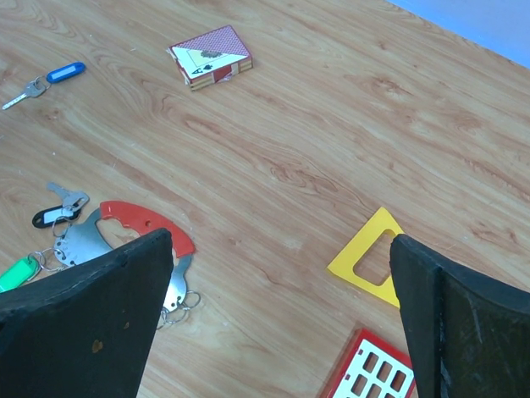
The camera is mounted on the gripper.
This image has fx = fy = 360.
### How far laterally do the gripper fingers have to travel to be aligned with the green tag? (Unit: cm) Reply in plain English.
26.9 cm to the left, roughly.

